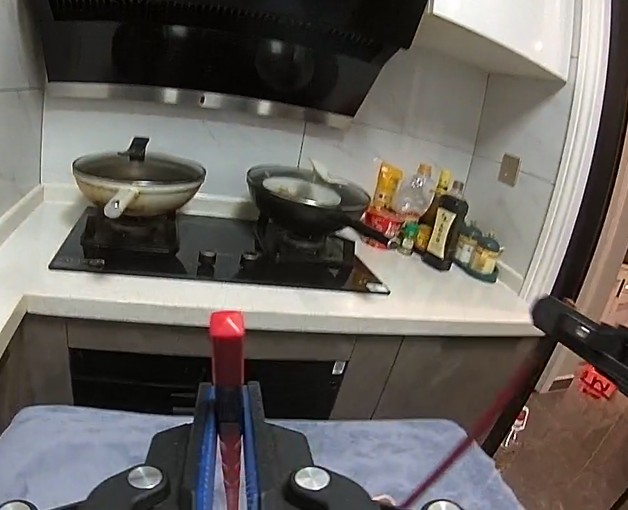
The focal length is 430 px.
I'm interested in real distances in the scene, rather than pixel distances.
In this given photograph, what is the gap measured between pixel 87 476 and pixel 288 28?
0.985 meters

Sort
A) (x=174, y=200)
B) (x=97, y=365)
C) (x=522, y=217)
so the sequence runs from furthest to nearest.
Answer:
(x=522, y=217), (x=174, y=200), (x=97, y=365)

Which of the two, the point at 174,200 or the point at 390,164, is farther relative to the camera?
the point at 390,164

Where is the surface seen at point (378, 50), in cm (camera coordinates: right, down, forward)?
(18.3, -51.9, 100.1)

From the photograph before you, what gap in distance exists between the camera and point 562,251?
3.605ft

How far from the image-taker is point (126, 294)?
72.3cm

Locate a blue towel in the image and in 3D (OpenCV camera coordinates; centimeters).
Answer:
(76,458), at (-28.4, 25.3, 42.4)

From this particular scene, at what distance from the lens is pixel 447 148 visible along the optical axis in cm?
145.9

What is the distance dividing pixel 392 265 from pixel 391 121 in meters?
0.489

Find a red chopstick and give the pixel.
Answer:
(227, 347)

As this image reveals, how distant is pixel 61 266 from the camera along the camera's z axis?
74.5cm

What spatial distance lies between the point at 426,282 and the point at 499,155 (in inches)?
22.92

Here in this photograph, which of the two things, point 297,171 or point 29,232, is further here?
point 297,171

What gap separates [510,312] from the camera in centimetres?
108.3

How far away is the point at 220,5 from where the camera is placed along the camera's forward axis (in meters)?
0.810

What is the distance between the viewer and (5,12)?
0.607 m

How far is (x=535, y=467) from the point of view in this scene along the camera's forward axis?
165.5 centimetres

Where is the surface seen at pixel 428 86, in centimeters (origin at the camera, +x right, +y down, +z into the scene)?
(41.2, -57.1, 135.2)

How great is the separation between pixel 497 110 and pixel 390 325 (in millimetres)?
952

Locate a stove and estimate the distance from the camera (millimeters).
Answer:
(221, 256), 972 millimeters
